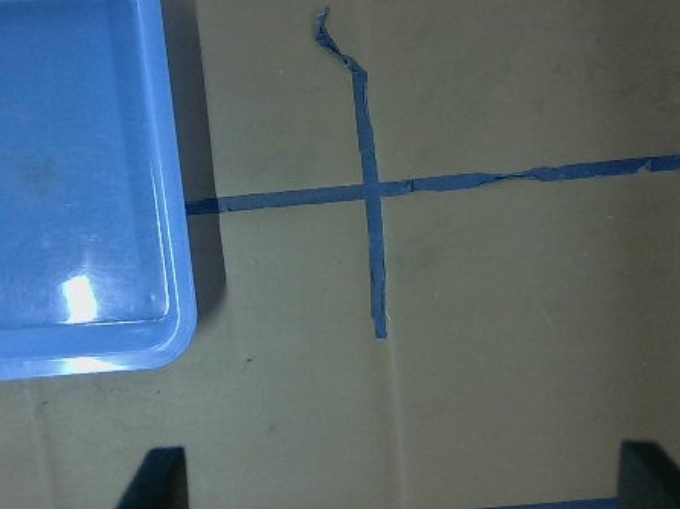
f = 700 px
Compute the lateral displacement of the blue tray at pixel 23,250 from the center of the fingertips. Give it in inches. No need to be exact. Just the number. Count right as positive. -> -9
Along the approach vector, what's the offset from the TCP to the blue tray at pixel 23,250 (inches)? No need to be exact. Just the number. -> 12
